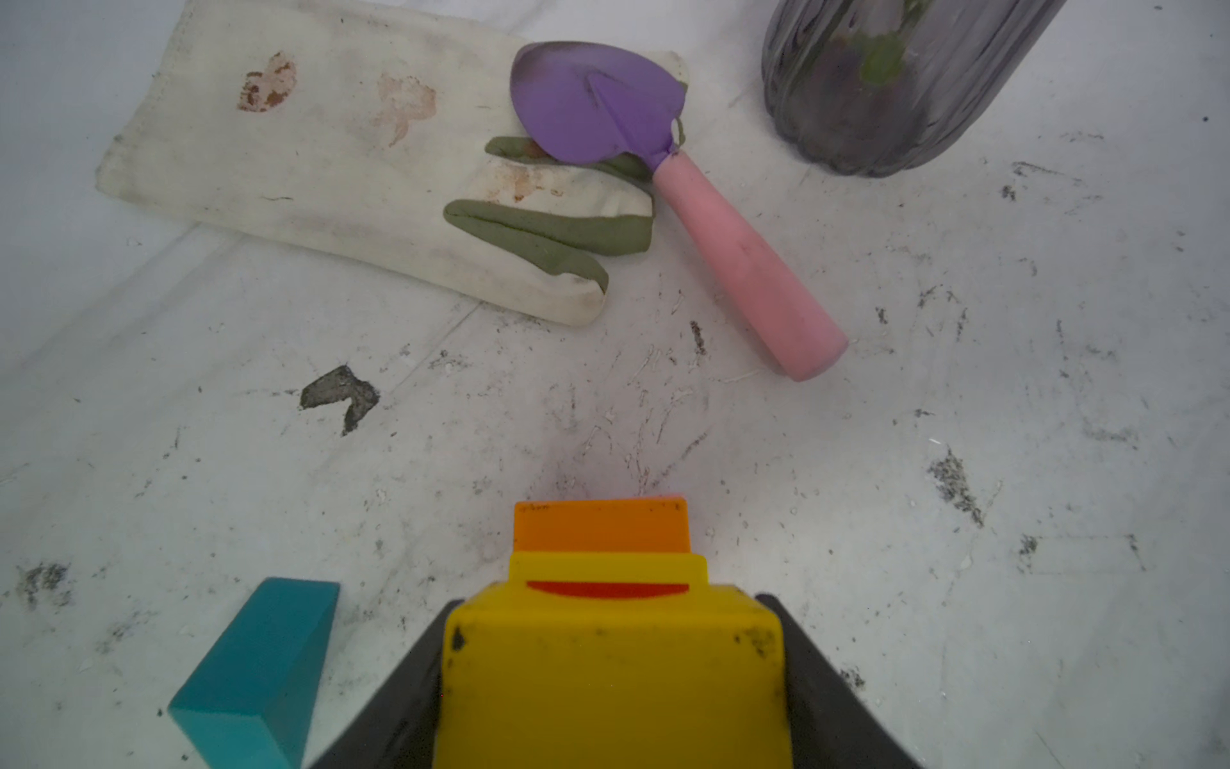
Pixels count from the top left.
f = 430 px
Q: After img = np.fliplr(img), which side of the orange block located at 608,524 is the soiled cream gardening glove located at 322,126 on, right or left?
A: right
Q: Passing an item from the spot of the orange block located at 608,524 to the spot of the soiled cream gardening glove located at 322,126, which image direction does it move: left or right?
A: left
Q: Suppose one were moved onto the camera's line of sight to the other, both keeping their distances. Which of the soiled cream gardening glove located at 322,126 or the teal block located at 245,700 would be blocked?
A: the soiled cream gardening glove
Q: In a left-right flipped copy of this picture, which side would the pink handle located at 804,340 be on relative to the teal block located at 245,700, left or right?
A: left
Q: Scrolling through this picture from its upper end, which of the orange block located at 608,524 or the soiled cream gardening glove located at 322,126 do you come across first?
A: the soiled cream gardening glove
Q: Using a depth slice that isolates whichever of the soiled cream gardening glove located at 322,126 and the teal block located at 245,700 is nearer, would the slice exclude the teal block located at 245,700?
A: no
